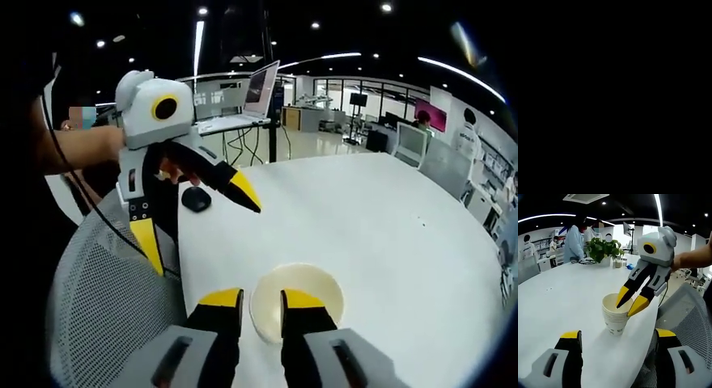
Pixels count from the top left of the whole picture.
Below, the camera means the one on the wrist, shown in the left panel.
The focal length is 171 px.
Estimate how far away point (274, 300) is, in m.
0.13
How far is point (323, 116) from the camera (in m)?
4.34
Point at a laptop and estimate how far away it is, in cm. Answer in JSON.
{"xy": [247, 101], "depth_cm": 73.4}
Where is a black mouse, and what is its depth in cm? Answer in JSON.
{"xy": [196, 200], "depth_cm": 39.8}
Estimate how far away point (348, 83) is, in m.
3.91
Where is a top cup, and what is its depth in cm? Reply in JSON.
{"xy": [312, 277], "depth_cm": 13.7}
